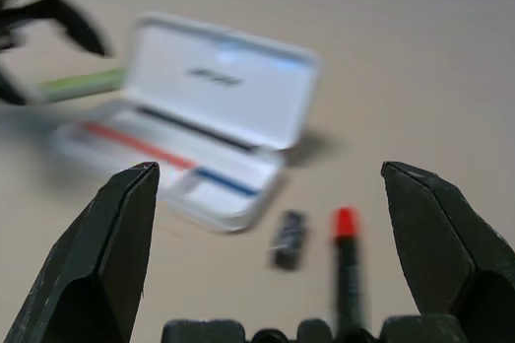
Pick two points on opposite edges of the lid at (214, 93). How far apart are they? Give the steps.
True size: about 9.2 cm
Endpoints: (205, 129), (232, 30)
Apparent size = sqrt((232 - 205)^2 + (129 - 30)^2) = 103 px
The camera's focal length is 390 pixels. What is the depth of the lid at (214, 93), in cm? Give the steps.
Distance = focal length * true size / apparent size = 390 * 9.2 / 103 = 34.8 cm
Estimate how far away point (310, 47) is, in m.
0.578
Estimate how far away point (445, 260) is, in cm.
8.5
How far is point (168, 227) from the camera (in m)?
0.281
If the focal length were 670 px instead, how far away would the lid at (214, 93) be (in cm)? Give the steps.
Distance = focal length * true size / apparent size = 670 * 9.2 / 103 = 59.8 cm
